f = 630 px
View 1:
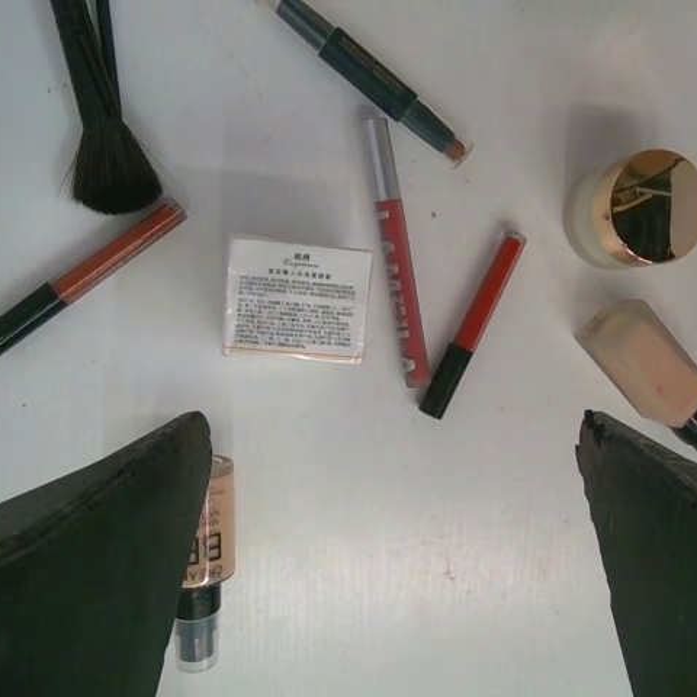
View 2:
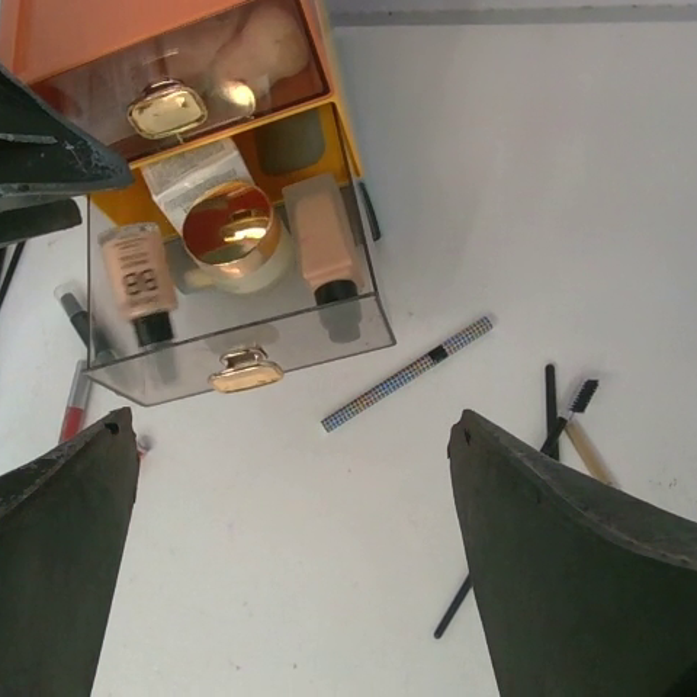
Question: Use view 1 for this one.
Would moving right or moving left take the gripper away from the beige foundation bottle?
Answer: left

